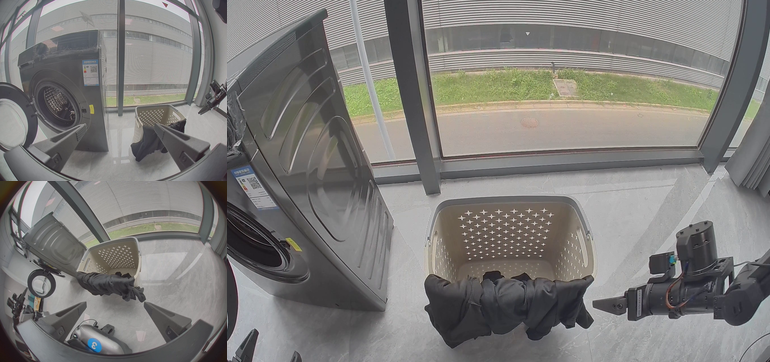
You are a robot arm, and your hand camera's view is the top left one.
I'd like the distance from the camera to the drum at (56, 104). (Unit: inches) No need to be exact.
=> ~18 inches
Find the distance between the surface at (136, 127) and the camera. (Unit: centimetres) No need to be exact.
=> ~52 centimetres
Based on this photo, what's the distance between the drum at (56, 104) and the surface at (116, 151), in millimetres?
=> ~618 millimetres
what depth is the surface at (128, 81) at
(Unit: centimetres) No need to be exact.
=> ~99 centimetres
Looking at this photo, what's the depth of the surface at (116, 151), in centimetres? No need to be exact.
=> ~52 centimetres
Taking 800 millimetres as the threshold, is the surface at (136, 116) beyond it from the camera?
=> no
